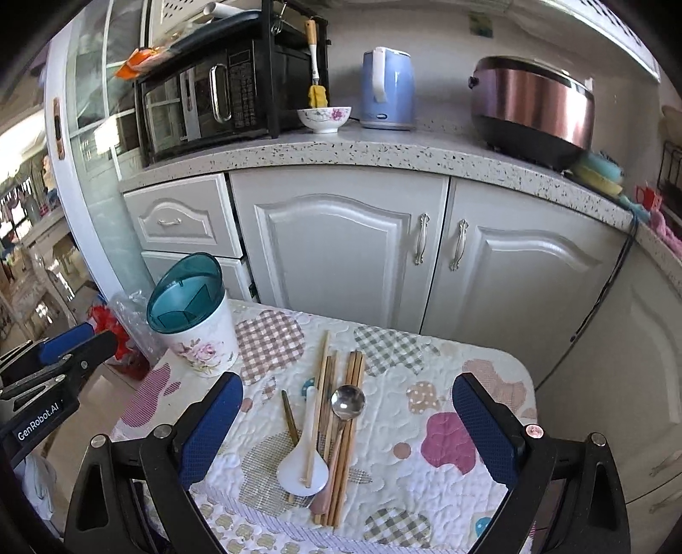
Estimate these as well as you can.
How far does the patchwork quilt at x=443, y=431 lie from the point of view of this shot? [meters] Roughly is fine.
0.28
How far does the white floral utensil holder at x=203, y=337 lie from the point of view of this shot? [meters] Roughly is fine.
0.29
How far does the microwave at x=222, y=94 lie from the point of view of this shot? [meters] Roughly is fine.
0.41
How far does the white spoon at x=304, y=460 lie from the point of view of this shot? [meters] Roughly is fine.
0.24
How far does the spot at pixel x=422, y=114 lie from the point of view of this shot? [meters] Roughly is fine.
0.64
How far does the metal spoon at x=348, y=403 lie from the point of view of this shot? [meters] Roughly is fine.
0.29
